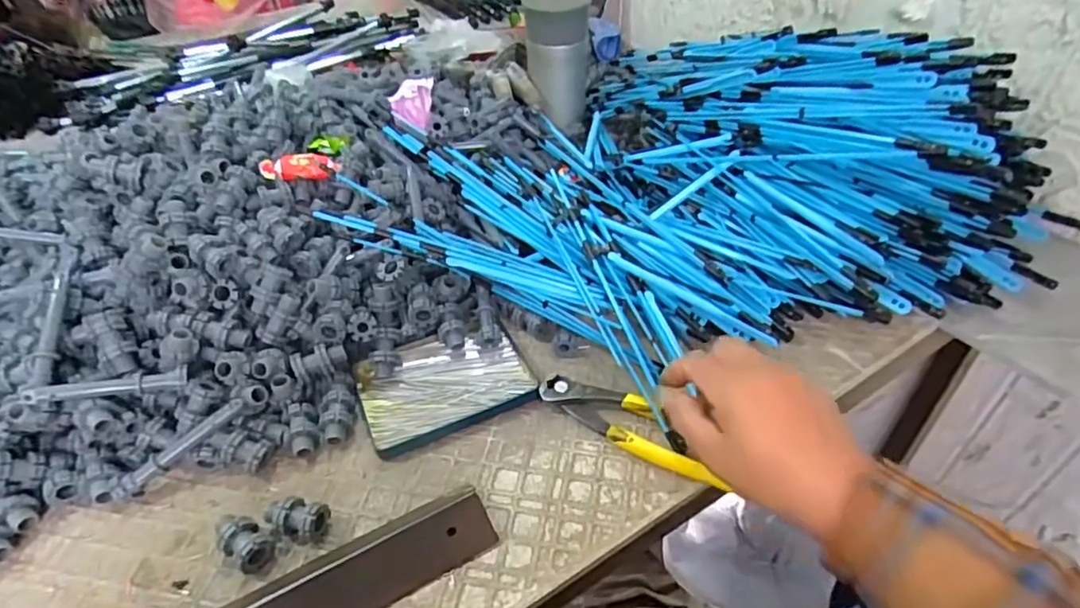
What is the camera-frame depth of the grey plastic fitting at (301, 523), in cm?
38.5
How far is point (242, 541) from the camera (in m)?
0.36
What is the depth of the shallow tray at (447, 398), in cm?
47.3
